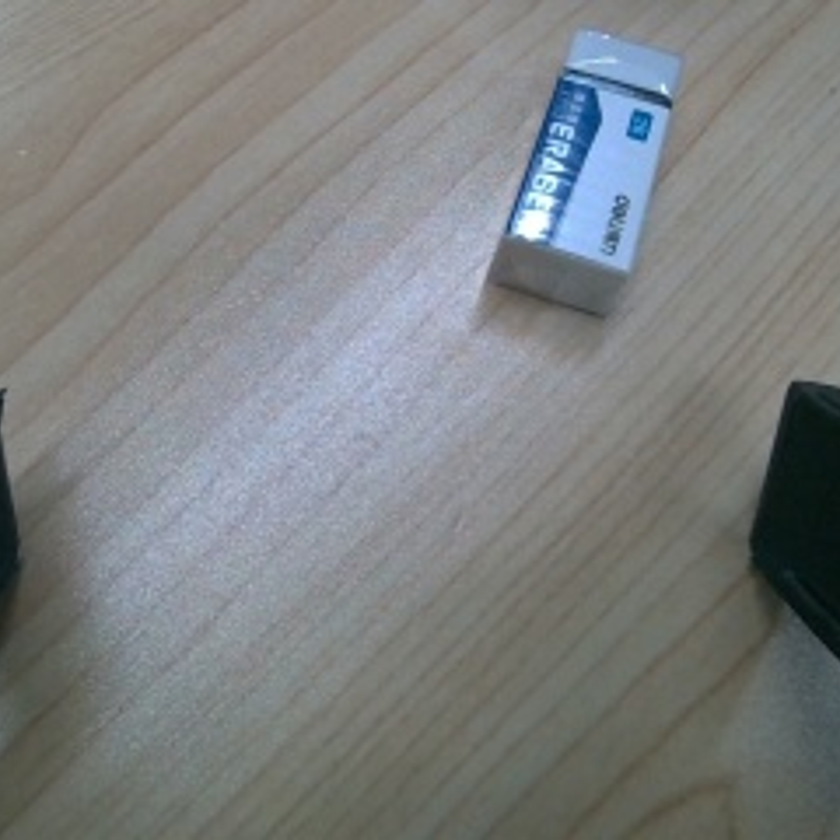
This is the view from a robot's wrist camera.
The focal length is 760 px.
<question>What's the actual width across the small white eraser at pixel (582,166)?</question>
<answer>1.7 centimetres.</answer>
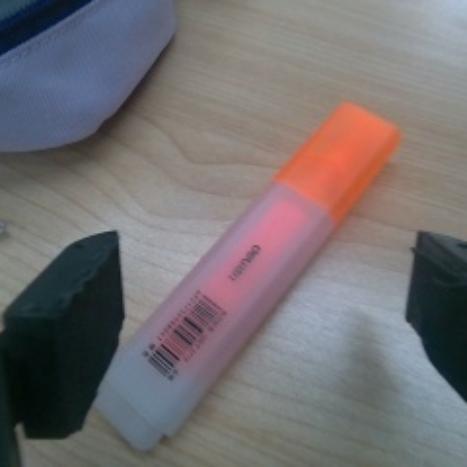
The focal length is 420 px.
<question>What's the actual width across the highlighter at pixel (259,267)?</question>
<answer>2.4 centimetres.</answer>
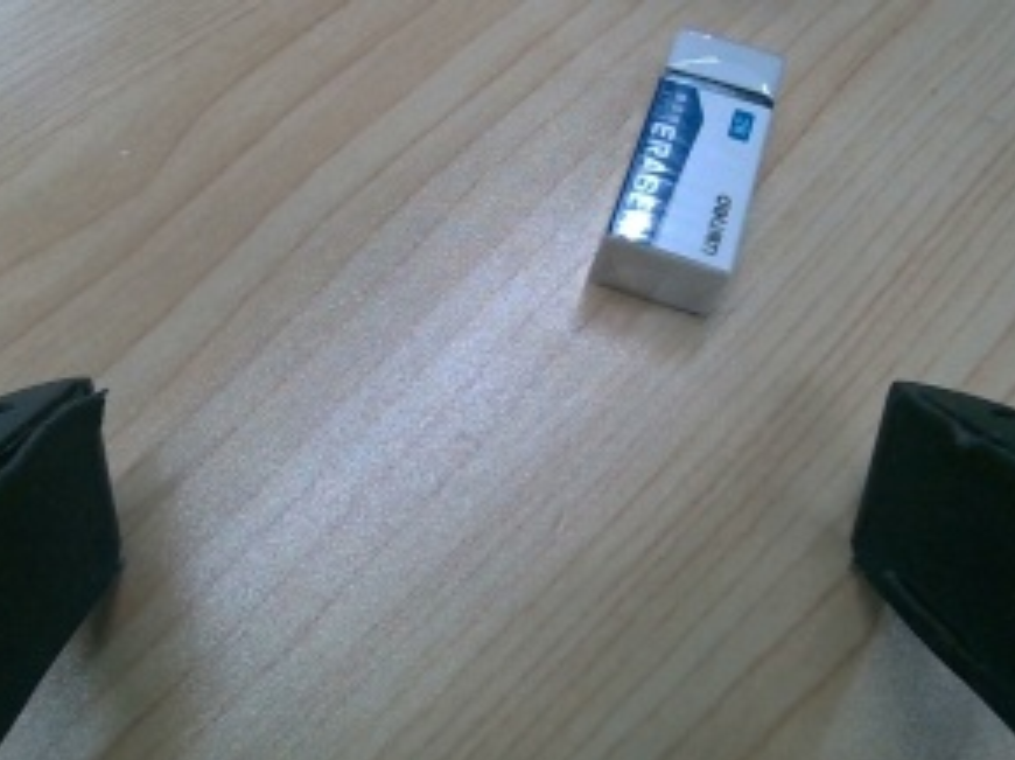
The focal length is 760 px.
<question>What's the actual width across the white eraser at pixel (691,166)?</question>
<answer>1.7 centimetres.</answer>
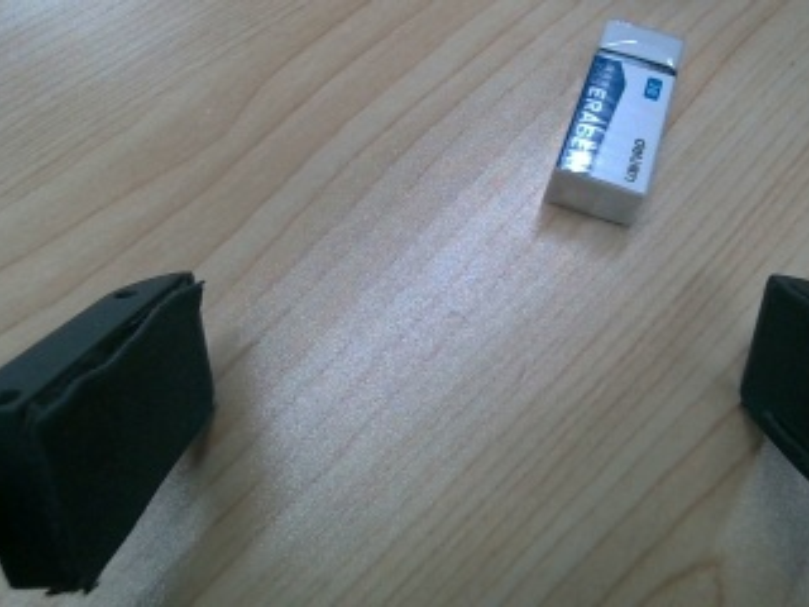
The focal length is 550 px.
<question>What's the actual width across the eraser at pixel (615,120)?</question>
<answer>1.7 centimetres.</answer>
